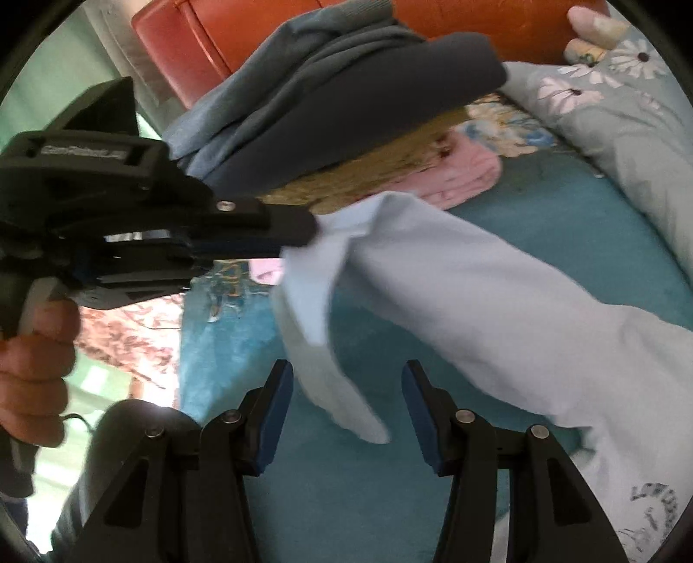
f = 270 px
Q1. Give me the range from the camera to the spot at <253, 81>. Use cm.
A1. 14.9cm

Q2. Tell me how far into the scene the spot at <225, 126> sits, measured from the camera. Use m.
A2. 0.170m

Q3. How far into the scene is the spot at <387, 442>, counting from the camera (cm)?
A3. 18.0cm

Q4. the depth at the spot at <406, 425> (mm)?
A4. 182mm

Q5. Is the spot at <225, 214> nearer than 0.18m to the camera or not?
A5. Yes

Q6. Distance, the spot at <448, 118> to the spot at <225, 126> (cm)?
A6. 19.7cm

